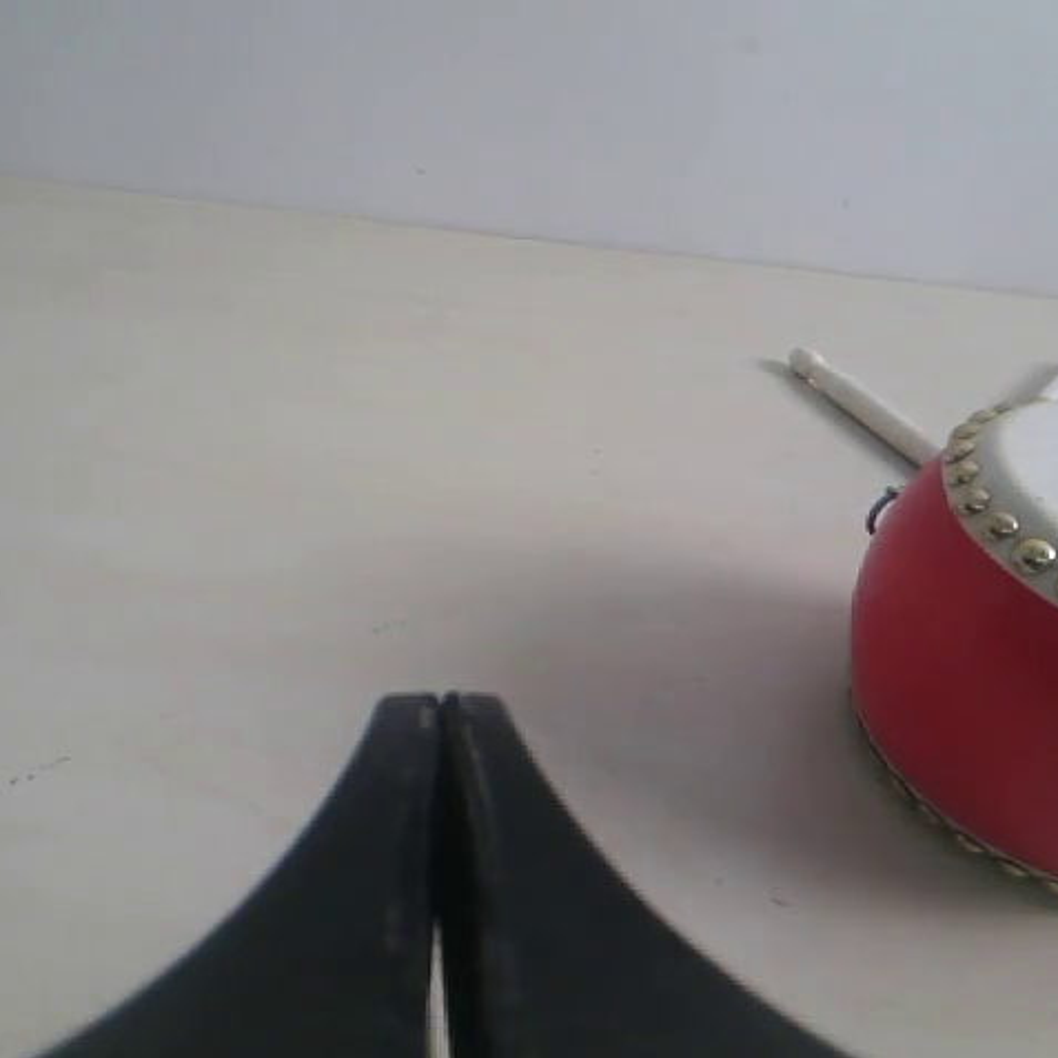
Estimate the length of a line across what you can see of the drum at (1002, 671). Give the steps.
True size ≈ 13.3 cm
Endpoints: (1002, 409), (1002, 866)
Size in the image = 866 − 409 = 457 px
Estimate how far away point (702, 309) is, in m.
0.614
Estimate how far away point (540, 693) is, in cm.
36.2
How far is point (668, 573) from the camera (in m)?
0.421
